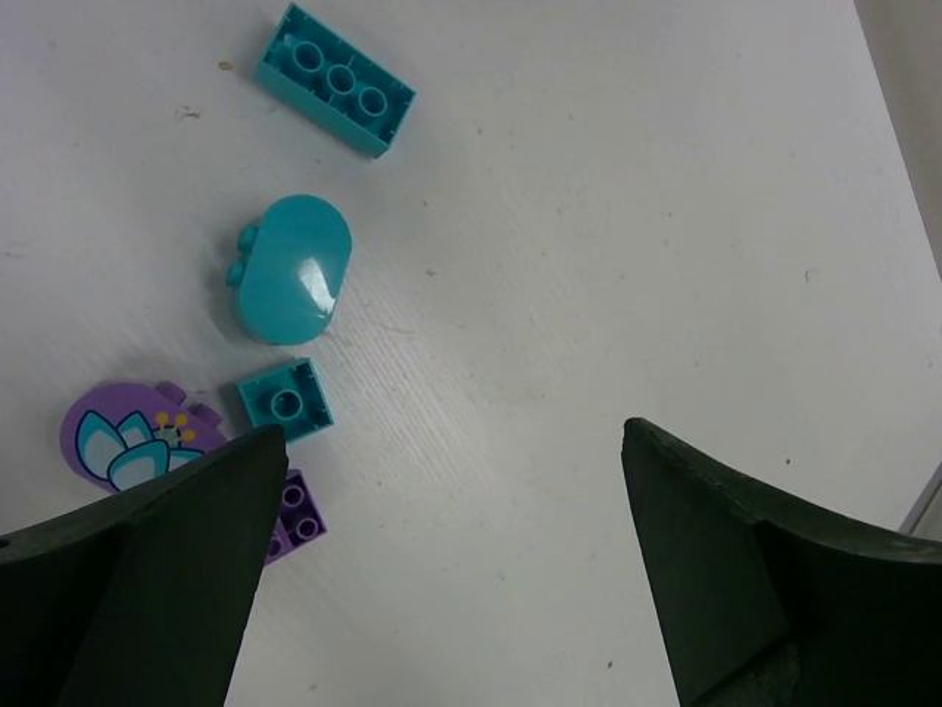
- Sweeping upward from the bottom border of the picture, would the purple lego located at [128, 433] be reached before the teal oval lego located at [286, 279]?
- Yes
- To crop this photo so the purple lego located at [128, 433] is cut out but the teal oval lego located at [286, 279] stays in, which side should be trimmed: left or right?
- Left
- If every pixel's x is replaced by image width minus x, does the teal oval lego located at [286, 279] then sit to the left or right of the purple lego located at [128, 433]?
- Left
